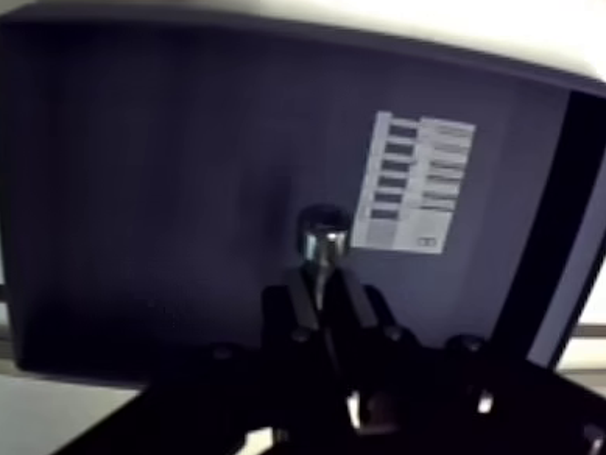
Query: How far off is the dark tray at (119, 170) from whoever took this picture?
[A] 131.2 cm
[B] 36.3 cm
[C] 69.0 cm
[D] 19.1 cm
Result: [D]
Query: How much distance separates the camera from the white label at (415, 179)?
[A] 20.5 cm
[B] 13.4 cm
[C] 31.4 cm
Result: [A]
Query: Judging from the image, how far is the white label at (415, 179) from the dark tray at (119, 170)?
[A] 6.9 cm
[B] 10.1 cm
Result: [B]
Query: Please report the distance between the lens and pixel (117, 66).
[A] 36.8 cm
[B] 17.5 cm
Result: [B]
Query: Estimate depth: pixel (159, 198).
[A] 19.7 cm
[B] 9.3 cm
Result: [A]
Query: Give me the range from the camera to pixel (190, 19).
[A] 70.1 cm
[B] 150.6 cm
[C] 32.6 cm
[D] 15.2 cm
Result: [D]
